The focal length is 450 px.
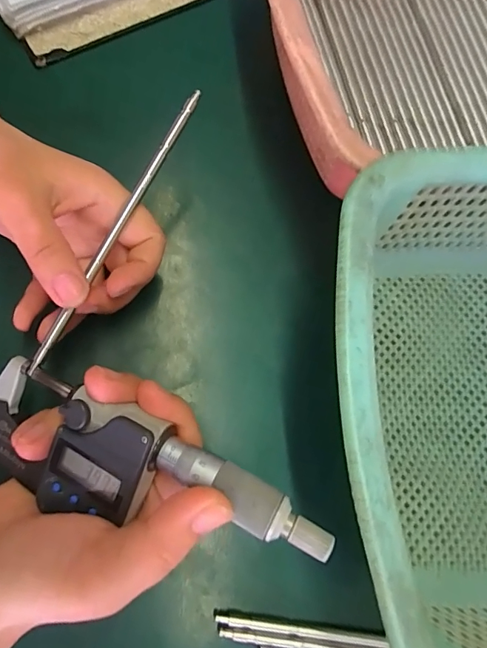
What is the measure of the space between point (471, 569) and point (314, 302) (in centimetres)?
15.3

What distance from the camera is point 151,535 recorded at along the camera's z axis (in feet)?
0.491

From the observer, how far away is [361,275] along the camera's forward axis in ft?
0.616

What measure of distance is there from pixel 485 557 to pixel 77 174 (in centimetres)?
27.5

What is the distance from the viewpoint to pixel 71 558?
150 millimetres

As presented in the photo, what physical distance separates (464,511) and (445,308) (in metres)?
0.109

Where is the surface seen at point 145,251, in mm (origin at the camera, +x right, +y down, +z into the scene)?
(-51, -36, 220)

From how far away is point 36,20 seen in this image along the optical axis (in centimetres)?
27.0

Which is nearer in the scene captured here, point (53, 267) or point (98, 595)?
point (98, 595)

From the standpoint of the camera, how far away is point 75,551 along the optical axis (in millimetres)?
152

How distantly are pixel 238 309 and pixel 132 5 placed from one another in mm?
222

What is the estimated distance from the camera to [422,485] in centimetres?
24.8

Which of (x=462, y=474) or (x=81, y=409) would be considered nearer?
(x=81, y=409)

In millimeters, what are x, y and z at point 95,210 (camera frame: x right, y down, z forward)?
(-74, -55, 210)

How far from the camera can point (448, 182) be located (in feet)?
0.722

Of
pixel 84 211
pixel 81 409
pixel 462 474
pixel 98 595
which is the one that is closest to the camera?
pixel 98 595

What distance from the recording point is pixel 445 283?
281 mm

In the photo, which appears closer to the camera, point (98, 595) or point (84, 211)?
point (98, 595)

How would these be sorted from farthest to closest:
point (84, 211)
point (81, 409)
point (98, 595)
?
1. point (84, 211)
2. point (81, 409)
3. point (98, 595)

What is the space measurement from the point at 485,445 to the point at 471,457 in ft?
0.037

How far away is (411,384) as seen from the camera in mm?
266

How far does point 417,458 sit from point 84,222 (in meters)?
0.212

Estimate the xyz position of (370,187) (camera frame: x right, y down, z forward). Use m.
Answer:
(0.051, -0.058, 0.199)
